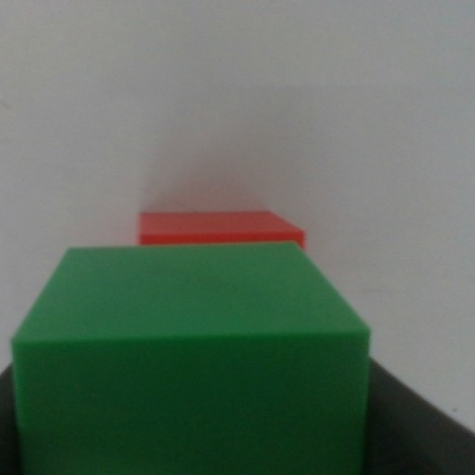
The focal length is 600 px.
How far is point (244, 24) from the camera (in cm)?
21.9
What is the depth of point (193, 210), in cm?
22.2
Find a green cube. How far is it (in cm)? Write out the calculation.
Pixel: (190, 345)
Edge pixels: (13, 358), (367, 358)
Size in the image = 367 - 13 = 354 px
Physical size ≈ 5.8 cm
Depth = focal length · physical size / size in the image = 600 · 5.8 / 354 = 9.8 cm
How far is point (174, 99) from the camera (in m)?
0.22
